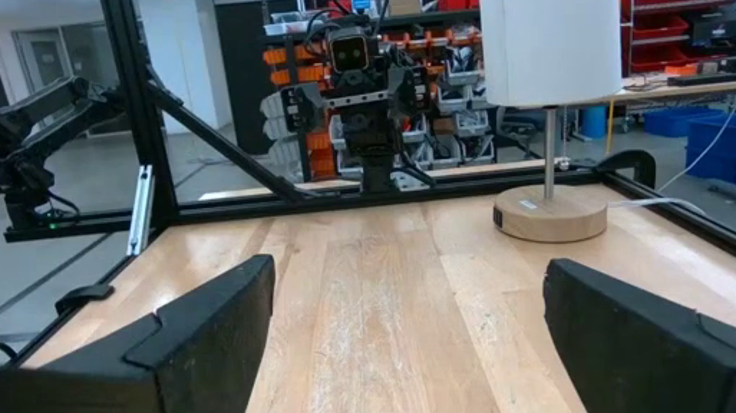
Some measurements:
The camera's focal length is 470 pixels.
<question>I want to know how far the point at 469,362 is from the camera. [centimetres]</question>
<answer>37.5 centimetres</answer>
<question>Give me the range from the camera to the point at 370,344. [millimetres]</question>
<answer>410 millimetres</answer>
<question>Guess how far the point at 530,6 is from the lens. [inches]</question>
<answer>19.4 inches</answer>
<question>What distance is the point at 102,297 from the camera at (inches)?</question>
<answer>21.2 inches</answer>
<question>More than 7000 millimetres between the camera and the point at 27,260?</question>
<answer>nope</answer>
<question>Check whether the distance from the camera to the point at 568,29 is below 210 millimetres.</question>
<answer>nope</answer>
